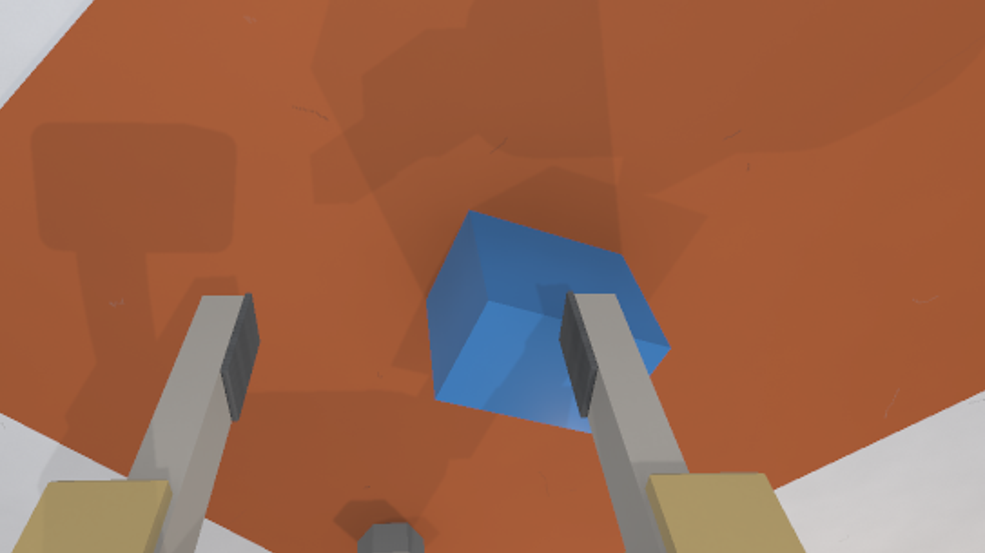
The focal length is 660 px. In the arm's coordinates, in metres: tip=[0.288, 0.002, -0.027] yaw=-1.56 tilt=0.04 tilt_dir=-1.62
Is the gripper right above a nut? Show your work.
Nut: at (390, 544)
Where the gripper would land: (404, 220)
Error right in the picture ~ -0.008 m
Error up in the picture ~ -0.157 m
Picture right, in the arm's axes = (cos(yaw), sin(yaw)) = (cos(-1.56), sin(-1.56)) = (0.011, -1.000)
Picture up, in the arm's axes = (-sin(yaw), cos(yaw)) = (1.000, 0.011)
Move = error right * picture right + error up * picture up = -0.008 * (0.011, -1.000) + (-0.157) * (1.000, 0.011) = (-0.157, 0.006) m
Goal = tip + move = (0.288, 0.002) + (-0.157, 0.006) = (0.131, 0.008) m
Distance to move = sqrt((-0.157)**2 + 0.006**2) = 0.157 m
Lined up (within 0.02 m)? 0.157 >= 0.02, so no
